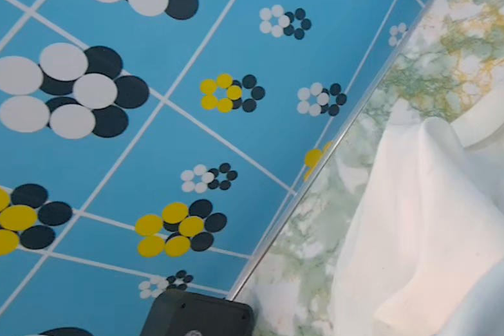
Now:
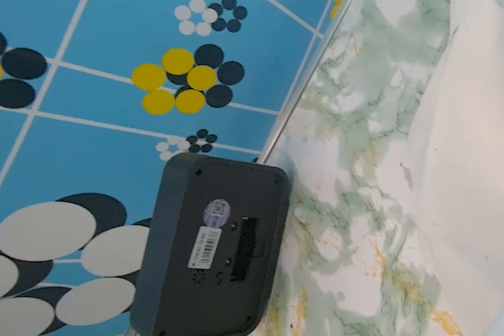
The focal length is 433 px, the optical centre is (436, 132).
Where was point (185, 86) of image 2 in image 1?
[176, 233]
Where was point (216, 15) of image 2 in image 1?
[213, 177]
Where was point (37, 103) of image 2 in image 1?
[53, 245]
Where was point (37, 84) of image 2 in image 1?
[58, 230]
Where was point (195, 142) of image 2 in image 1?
[173, 282]
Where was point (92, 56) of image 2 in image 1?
[109, 208]
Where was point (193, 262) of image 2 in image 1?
out of view
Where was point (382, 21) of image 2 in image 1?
[342, 187]
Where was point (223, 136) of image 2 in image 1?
[197, 277]
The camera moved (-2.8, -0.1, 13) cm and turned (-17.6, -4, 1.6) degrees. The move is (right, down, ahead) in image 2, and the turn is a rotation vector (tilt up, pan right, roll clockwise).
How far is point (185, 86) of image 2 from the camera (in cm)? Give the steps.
In image 1: (176, 233)
Lens distortion: small, but non-square pixels can throw off triangulation
Depth ≈ 45.1 cm
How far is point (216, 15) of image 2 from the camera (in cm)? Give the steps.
In image 1: (213, 177)
Lens distortion: small, but non-square pixels can throw off triangulation
Depth ≈ 43.1 cm
